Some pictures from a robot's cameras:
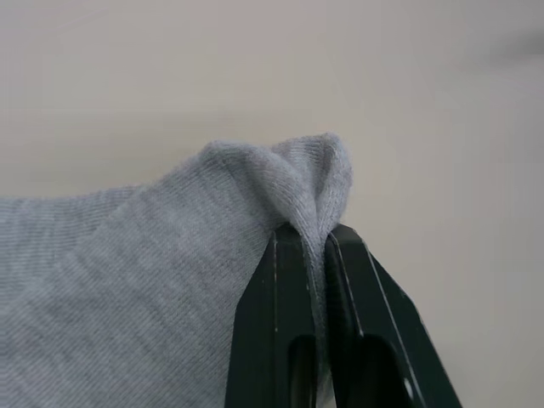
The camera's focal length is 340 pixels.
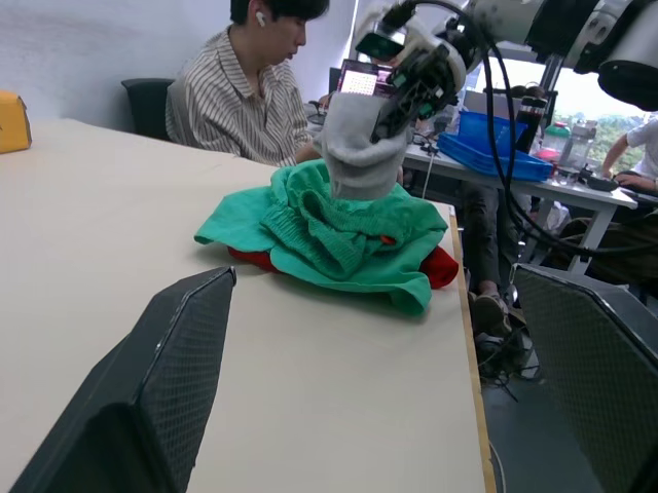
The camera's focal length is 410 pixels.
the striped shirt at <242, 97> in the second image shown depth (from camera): 0.93 metres
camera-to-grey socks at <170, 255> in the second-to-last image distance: 0.09 metres
